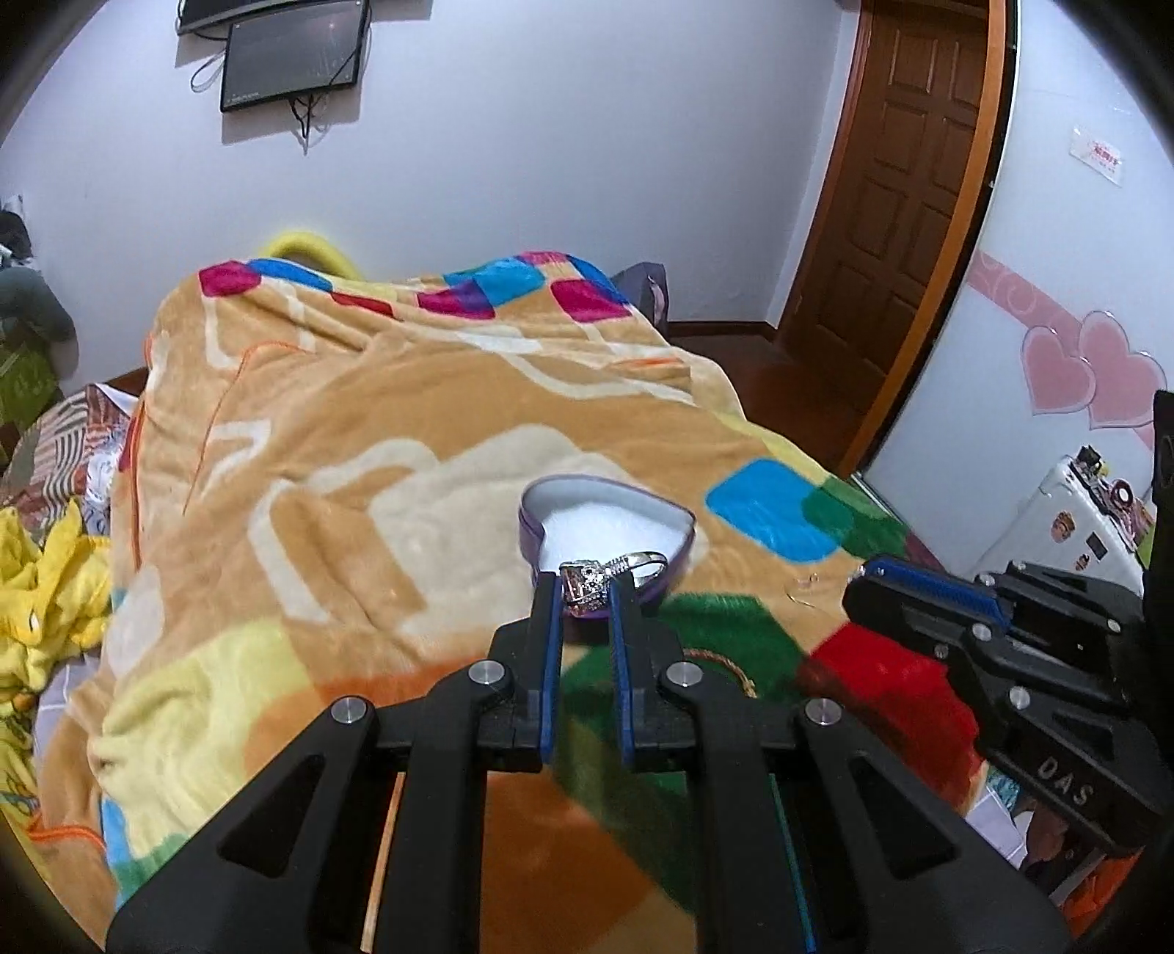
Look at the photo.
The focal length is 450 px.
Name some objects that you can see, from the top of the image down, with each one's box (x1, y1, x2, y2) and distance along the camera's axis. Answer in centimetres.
- colorful patterned blanket: [36, 252, 906, 954]; 26.8 cm
- purple heart-shaped box: [519, 474, 696, 603]; 26.9 cm

